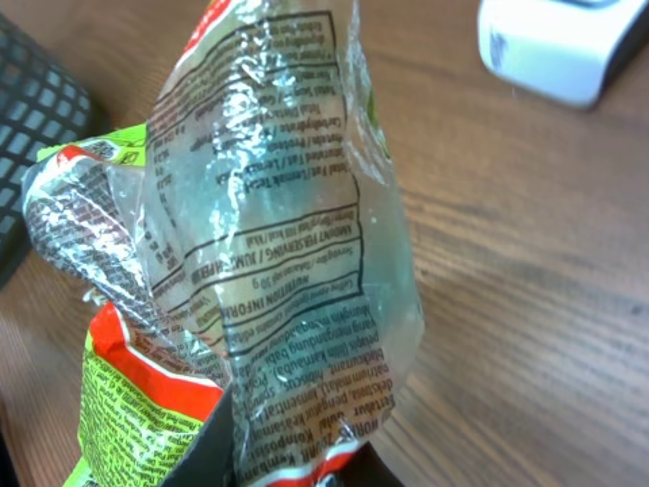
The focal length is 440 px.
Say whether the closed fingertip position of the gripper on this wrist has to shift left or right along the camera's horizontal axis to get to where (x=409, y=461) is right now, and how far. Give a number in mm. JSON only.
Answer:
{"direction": "right", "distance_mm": 63}

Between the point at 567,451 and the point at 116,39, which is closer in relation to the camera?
the point at 567,451

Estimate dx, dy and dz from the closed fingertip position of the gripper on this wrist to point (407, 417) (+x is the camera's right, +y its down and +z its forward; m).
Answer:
(0.064, 0.081, 0.204)

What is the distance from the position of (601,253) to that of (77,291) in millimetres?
514

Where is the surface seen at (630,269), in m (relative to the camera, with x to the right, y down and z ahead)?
(0.178, 0.015, 0.273)

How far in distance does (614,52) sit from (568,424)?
21.7cm

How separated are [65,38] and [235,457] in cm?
92.4

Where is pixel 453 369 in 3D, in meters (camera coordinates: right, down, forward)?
(0.083, 0.083, 0.295)

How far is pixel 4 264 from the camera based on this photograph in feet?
1.858

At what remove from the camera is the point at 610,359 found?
0.263 metres

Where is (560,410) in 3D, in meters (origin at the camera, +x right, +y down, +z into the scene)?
(0.134, 0.096, 0.265)

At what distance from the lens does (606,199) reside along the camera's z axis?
29.1cm

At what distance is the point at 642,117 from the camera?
0.976 feet

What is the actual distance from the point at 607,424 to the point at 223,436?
0.262 metres

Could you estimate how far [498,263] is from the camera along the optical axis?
0.306 m

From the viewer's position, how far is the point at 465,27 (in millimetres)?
377

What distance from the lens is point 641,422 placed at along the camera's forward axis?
24.9 cm

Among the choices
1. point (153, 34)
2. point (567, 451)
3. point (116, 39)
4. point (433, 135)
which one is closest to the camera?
point (567, 451)

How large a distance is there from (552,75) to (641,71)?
0.055 metres

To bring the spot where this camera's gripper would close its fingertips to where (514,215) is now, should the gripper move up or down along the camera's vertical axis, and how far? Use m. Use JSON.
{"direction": "up", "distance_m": 0.053}

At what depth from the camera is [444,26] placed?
0.388 m

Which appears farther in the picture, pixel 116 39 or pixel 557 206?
pixel 116 39

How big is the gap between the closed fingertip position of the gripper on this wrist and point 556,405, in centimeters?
23.1

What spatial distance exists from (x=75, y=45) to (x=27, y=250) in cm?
39.0

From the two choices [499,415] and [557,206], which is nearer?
[499,415]

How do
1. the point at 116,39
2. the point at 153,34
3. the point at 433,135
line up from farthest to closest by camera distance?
1. the point at 116,39
2. the point at 153,34
3. the point at 433,135

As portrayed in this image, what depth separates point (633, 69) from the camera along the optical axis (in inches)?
12.17
